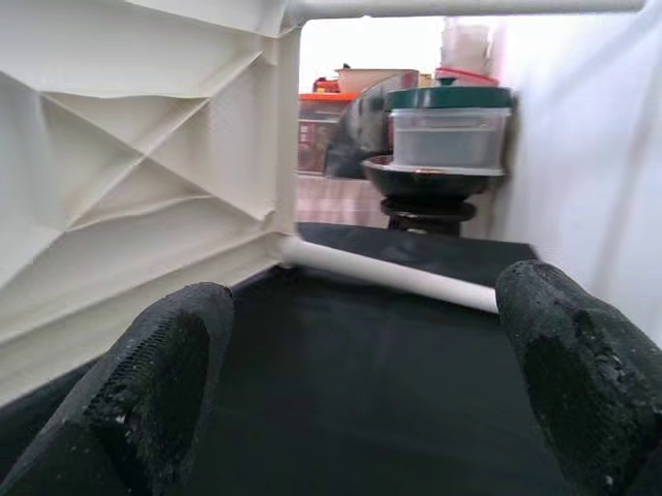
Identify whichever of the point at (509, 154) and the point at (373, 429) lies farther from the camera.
The point at (509, 154)

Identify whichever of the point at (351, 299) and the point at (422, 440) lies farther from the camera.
The point at (351, 299)

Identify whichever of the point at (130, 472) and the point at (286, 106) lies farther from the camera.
The point at (286, 106)

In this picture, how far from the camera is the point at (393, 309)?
Around 55.3 centimeters

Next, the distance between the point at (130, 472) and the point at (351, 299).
Around 51.5 centimeters

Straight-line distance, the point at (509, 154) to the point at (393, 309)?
Around 71.1 centimeters

